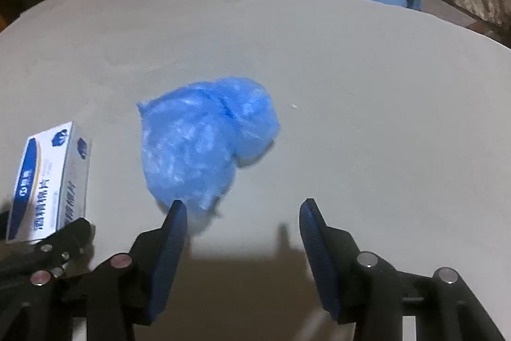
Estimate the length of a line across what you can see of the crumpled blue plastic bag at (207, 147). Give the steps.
Physical span ≈ 8.6 cm
Endpoints: (141, 159), (276, 136)
Span in the image = √((276 - 141)² + (159 - 136)²) = 137 px
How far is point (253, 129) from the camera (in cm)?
17.4
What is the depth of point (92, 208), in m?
0.18
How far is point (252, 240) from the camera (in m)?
0.16
